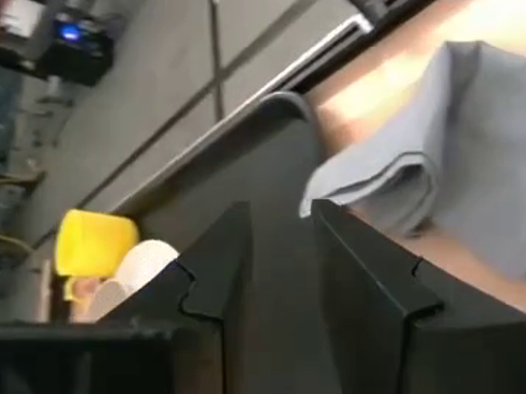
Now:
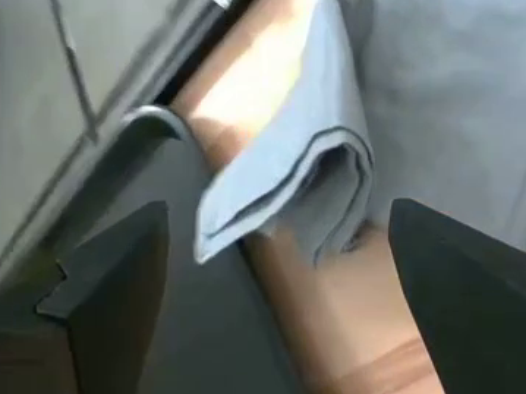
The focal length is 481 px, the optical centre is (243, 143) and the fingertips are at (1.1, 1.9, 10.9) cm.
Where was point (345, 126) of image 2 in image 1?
[424, 153]
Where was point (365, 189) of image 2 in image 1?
[430, 197]
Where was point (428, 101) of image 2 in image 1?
[498, 146]
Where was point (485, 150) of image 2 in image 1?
out of view
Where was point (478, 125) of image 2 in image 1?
out of view
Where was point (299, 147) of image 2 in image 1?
[391, 156]
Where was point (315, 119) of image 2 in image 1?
[407, 141]
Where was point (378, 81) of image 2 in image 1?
[467, 121]
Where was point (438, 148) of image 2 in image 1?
[496, 181]
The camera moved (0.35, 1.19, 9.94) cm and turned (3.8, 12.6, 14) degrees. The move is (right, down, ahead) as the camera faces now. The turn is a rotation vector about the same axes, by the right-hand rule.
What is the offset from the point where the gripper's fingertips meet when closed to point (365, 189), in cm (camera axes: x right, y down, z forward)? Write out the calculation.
Same point in image 1: (430, 197)
Lens distortion: small
Without the rotation = (430, 197) rotated by (-3.8, -12.6, -14) degrees = (329, 193)
Parallax in x = 329 - 365 = -36 px
Pixels from centre = 329 - 243 = 86 px
Depth = (focal length · move right - pixels from centre · move ahead) / parallax = (481 · 0.35 - 86 · 9.94) / (-36) = (168.35 - 854.84) / (-36) = -686.49 / (-36) = 19.1 cm
Right of the camera = (x - centre x) · depth / focal length = (365 - 243) · 19.1 / 481 = 4.8 cm
Down from the camera = (y - centre y) · depth / focal length = (189 - 143) · 19.1 / 481 = 1.8 cm
From the fingertips = (right, down, depth) - fingertips = (4.8, 1.8, 19.1) - (1.1, 1.9, 10.9) = (3.7, -0.1, 8.2) cm
Between the fingers? no
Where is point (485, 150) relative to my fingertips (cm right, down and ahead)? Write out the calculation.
Same point in image 1: out of view, so can't triangulate
Depth ≈ 19.9 cm
Right of the camera = (x - centre x) · depth / focal length = (485 - 243) · 19.9 / 481 = 10.0 cm
Down from the camera = (y - centre y) · depth / focal length = (150 - 143) · 19.9 / 481 = 0.3 cm
From the fingertips = (right, down, depth) - fingertips = (10.0, 0.3, 19.9) - (1.1, 1.9, 10.9) = (8.9, -1.6, 9.0) cm
Between the fingers? no
